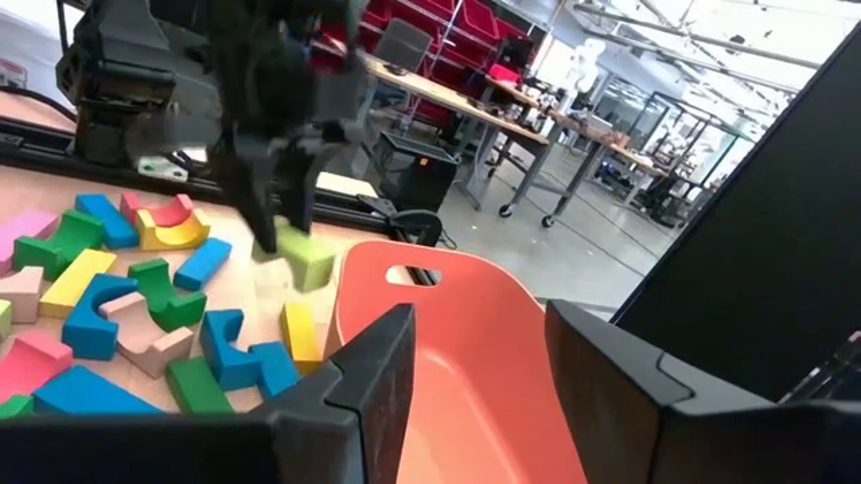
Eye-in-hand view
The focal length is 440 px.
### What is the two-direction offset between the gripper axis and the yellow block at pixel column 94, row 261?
left: 11.3 inches; down: 3.2 inches

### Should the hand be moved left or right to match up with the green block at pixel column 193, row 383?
left

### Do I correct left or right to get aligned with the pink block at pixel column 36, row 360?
left

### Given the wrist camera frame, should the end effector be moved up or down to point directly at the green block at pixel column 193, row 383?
down

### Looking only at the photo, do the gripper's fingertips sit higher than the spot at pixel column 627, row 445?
yes

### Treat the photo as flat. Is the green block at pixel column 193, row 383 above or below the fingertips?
below

